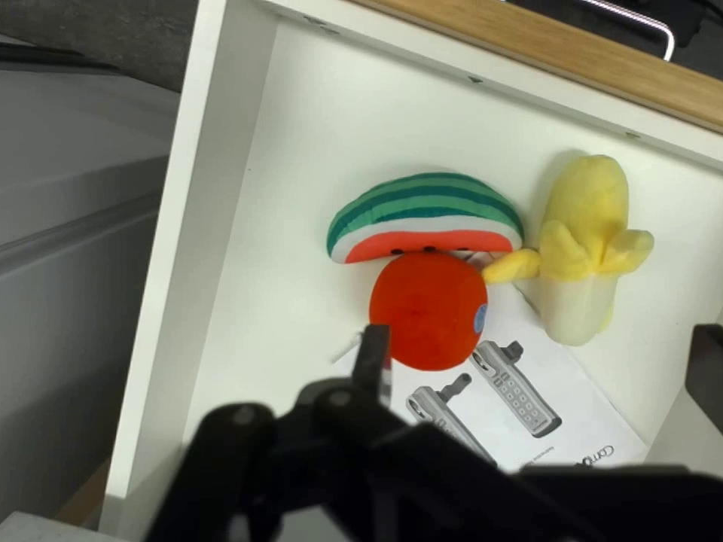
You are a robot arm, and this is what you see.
<question>Can you estimate how wide the watermelon slice actually is?
A: 49 mm B: 6 mm C: 24 mm D: 12 mm</question>
<answer>A: 49 mm</answer>
<question>Quick question, how long is the watermelon slice?
A: 227 mm B: 119 mm C: 62 mm D: 434 mm</question>
<answer>B: 119 mm</answer>
<question>How far is the yellow banana toy seen at (594, 251) to the watermelon slice seen at (426, 211)?
A: 52 mm B: 25 mm C: 110 mm</question>
<answer>C: 110 mm</answer>
